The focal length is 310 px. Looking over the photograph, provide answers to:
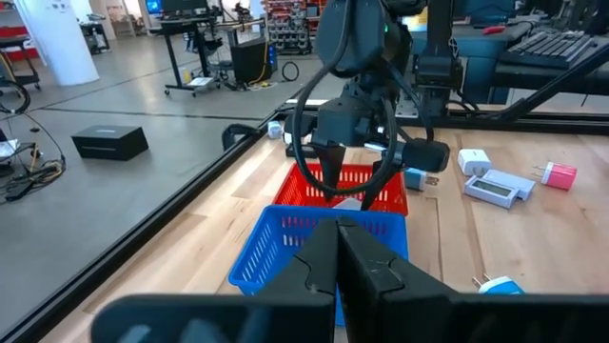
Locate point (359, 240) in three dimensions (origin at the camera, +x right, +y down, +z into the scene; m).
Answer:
(0.014, 0.018, 0.084)

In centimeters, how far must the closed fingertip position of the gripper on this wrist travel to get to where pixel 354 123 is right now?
19.5

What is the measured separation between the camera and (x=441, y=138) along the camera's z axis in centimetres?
61.5

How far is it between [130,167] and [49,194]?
1.729ft

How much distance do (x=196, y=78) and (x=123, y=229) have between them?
270.9 centimetres

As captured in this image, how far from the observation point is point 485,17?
3.440 ft

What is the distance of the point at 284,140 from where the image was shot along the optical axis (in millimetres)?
650

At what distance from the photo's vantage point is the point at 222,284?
0.333 metres

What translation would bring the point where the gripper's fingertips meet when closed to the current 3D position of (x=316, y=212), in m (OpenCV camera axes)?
(0.000, 0.023, 0.231)

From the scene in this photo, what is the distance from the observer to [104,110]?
3.609 metres

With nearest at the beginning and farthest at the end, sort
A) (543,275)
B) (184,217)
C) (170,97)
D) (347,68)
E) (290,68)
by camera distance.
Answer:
(347,68)
(543,275)
(184,217)
(170,97)
(290,68)

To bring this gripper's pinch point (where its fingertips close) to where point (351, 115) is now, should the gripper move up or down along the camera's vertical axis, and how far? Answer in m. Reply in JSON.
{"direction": "up", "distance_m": 0.074}

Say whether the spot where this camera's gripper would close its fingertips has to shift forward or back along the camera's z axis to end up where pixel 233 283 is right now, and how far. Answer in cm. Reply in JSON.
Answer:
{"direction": "forward", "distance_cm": 15.2}

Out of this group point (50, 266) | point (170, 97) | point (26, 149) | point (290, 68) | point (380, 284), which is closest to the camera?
point (380, 284)

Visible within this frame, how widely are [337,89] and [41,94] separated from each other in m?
3.943

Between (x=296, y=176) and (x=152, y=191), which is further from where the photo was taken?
(x=152, y=191)

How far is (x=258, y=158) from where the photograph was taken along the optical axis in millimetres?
595

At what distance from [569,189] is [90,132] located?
10.022 feet

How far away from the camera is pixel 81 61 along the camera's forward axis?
13.294 ft

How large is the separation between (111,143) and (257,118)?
126.9 centimetres

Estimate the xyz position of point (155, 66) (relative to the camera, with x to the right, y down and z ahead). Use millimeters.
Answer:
(-2341, -1666, 4725)

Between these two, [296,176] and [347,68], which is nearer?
[347,68]

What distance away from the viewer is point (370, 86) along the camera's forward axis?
31.7 cm

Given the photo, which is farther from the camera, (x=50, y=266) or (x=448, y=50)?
(x=50, y=266)

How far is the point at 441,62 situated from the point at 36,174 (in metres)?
2.861

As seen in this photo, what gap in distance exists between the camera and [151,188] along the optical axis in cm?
205.6

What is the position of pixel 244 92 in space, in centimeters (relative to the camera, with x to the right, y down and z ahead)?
(-79.0, -101.7, 385.5)
